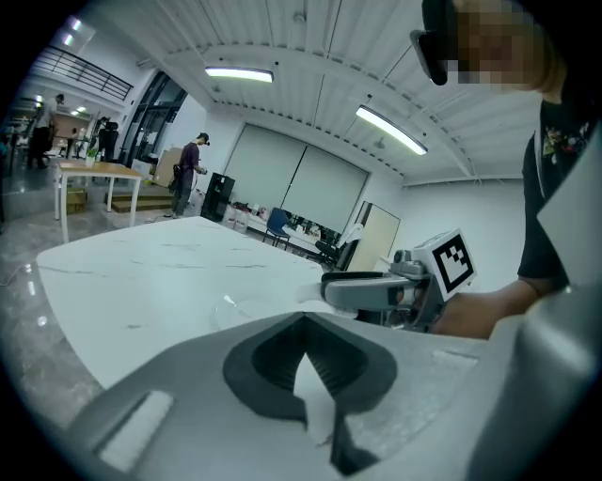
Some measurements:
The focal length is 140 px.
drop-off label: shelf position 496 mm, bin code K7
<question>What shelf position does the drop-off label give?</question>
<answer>The label gives a shelf position of 496 mm.</answer>
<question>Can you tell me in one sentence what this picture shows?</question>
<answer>A wide-angle view over a gripper shows a white marble-patterned table in a large bright room, with a person close by on the right holding a device with a black-and-white square marker, and other people in the background.</answer>
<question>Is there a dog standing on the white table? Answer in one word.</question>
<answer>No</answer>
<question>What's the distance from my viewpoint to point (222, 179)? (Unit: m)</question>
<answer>about 2.73 metres</answer>
